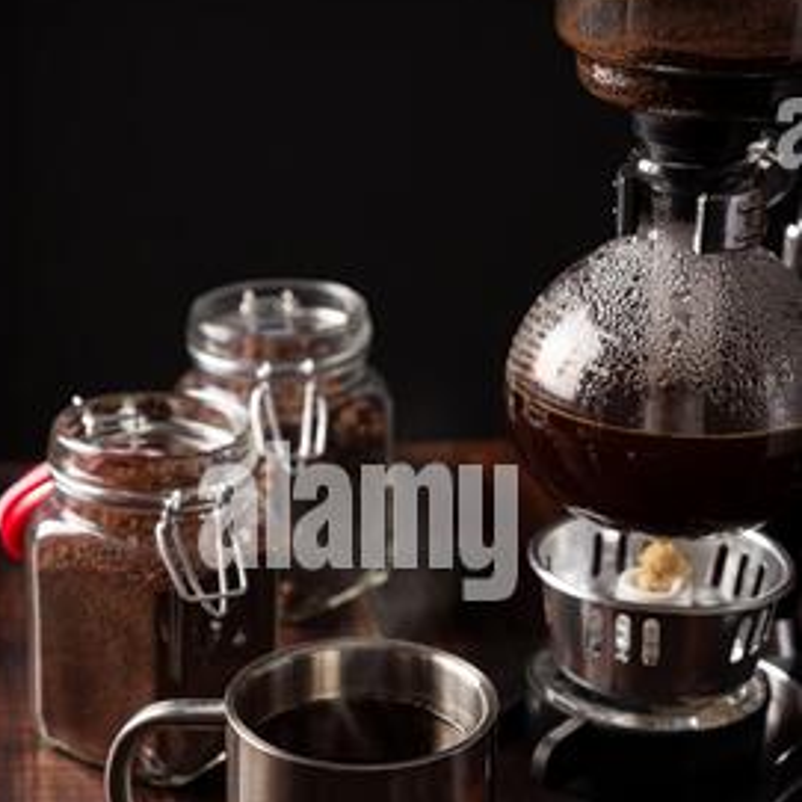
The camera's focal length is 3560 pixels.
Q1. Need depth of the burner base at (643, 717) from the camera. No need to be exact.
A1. about 1075 millimetres

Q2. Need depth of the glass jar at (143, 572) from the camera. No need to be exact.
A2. about 1072 millimetres

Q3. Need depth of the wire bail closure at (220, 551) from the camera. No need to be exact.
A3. about 1075 millimetres

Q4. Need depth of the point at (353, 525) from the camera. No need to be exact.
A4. about 1207 millimetres

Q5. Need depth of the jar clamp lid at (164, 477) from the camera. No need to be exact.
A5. about 1081 millimetres

